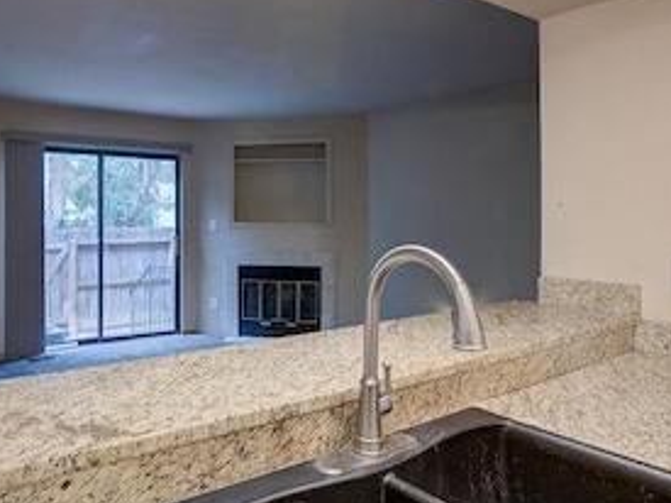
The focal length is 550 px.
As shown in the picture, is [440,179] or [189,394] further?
[440,179]

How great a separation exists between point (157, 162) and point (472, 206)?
3.40 m

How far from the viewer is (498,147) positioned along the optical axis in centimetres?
518

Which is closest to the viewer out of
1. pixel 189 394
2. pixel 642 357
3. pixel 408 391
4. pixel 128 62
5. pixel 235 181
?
pixel 189 394

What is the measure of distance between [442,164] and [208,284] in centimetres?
295

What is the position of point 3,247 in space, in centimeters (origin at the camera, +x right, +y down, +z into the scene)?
(-328, -4, 486)

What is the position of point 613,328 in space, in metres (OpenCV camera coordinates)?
(0.83, 0.23, 1.97)

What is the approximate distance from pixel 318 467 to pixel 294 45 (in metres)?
2.99

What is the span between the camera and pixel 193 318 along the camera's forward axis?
252 inches

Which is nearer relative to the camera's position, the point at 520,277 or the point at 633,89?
the point at 633,89

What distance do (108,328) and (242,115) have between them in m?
2.79

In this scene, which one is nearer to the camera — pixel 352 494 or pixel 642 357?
pixel 352 494

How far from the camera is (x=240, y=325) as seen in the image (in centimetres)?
643

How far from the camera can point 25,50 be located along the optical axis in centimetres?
318

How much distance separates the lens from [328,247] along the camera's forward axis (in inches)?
250

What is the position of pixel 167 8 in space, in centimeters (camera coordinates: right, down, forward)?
(-90, -127, 267)

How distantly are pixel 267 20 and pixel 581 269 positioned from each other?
1.99m

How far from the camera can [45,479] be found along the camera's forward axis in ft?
2.44

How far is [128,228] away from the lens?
5.89m

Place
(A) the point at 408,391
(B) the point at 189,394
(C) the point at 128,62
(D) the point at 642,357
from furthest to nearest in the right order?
(C) the point at 128,62 > (D) the point at 642,357 > (A) the point at 408,391 > (B) the point at 189,394

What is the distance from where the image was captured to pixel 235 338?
638cm

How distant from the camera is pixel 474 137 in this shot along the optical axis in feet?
17.4

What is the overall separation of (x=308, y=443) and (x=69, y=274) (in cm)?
518
